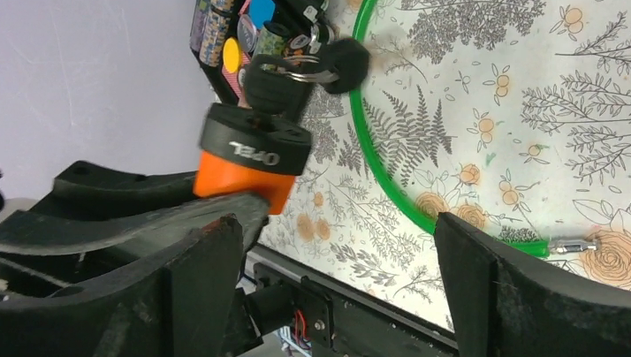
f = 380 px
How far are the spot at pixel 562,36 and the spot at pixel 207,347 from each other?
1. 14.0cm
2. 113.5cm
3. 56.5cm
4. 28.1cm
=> 4
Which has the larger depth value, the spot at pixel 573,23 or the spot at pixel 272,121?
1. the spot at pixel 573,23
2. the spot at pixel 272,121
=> 1
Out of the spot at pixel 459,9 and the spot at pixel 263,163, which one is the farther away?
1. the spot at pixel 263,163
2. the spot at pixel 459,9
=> 2
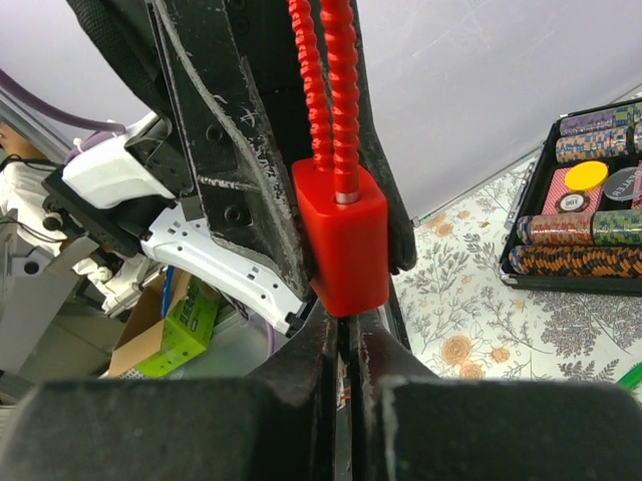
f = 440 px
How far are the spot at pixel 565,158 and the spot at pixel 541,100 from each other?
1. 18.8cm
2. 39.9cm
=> 1
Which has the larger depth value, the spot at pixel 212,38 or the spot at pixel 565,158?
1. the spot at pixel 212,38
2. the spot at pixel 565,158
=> 2
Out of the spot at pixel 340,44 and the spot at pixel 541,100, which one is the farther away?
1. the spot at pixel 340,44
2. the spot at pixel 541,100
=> 2
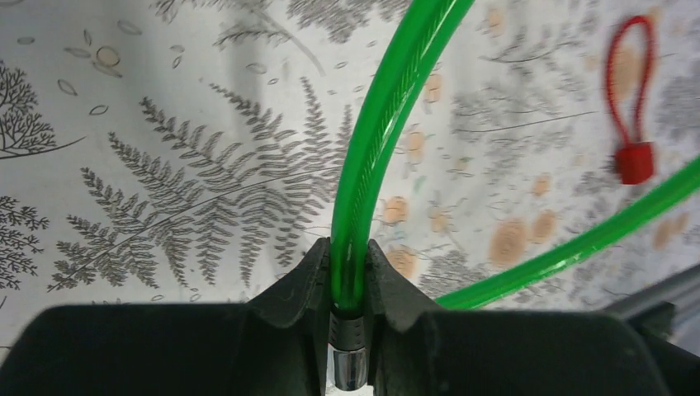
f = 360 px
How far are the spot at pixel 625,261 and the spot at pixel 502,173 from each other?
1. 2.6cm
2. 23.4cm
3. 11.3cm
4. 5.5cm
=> 2
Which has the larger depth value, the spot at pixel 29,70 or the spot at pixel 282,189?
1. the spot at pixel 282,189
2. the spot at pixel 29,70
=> 1
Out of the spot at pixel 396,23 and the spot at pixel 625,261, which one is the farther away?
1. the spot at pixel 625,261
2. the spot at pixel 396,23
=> 1
